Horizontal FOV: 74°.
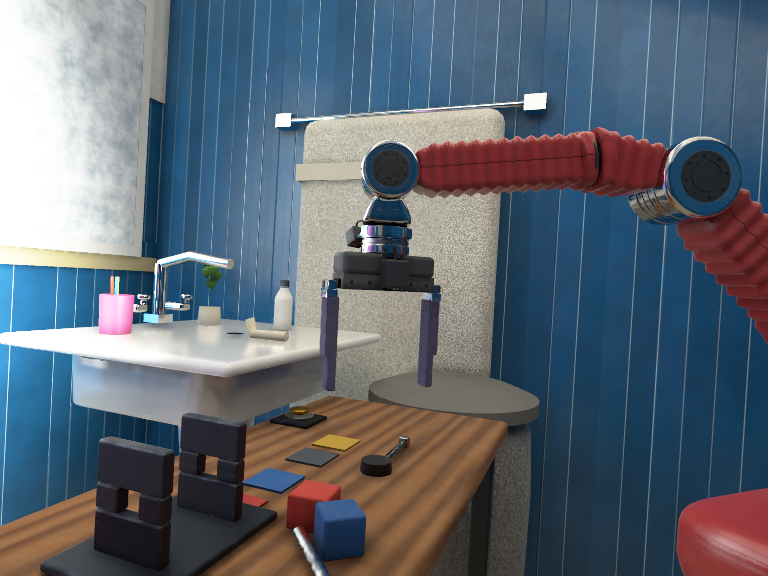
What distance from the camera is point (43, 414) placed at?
215.5 cm

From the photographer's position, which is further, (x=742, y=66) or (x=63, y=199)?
(x=63, y=199)

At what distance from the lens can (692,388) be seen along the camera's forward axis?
1.767 meters

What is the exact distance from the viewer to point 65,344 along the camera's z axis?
119.5cm

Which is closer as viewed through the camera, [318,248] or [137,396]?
[137,396]

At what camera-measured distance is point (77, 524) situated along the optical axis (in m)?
0.672

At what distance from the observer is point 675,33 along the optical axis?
1798 millimetres

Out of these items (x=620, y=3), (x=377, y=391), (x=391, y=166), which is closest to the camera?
(x=391, y=166)

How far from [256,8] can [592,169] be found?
231.6 centimetres

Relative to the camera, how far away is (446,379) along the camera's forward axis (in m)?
1.759

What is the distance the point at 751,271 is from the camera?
67.4 centimetres

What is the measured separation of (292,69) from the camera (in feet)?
7.769

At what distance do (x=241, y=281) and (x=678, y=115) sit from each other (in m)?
1.932

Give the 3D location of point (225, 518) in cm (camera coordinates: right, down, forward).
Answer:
(-21.1, 30.7, 68.0)

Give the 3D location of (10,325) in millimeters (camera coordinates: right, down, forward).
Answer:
(-1471, 148, 2010)

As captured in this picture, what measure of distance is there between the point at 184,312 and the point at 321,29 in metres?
1.510

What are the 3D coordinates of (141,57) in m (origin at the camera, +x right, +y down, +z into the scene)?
(-1.181, -1.123, 2.487)

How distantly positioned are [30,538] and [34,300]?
1.786 m

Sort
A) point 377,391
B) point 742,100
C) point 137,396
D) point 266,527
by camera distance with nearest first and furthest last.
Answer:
point 266,527 < point 137,396 < point 377,391 < point 742,100

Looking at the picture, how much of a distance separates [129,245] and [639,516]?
2471mm

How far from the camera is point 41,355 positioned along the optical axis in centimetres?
213.3

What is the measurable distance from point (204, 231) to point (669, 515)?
7.568 feet

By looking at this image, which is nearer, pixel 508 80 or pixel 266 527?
pixel 266 527
